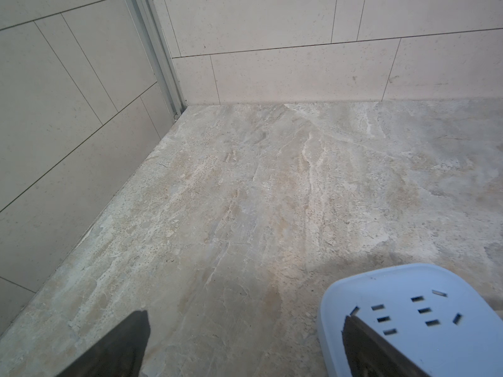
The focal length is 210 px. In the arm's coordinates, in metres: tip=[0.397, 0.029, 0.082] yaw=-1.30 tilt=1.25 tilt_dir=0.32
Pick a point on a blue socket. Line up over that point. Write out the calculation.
Blue socket: at (428, 309)
Where the gripper would land: (259, 359)
Error right in the picture ≈ 0.106 m
Error up in the picture ≈ 0.014 m
Picture right, in the arm's axes = (cos(yaw), sin(yaw)) = (cos(-1.30), sin(-1.30)) = (0.267, -0.964)
Picture up, in the arm's axes = (-sin(yaw), cos(yaw)) = (0.964, 0.267)
Move = error right * picture right + error up * picture up = 0.106 * (0.267, -0.964) + 0.014 * (0.964, 0.267) = (0.042, -0.098) m
Goal = tip + move = (0.397, 0.029) + (0.042, -0.098) = (0.439, -0.069) m
Length of the move = sqrt(0.042^2 + (-0.098)^2) = 0.107 m
Already lined up (within 0.02 m)? 0.107 >= 0.02, so no
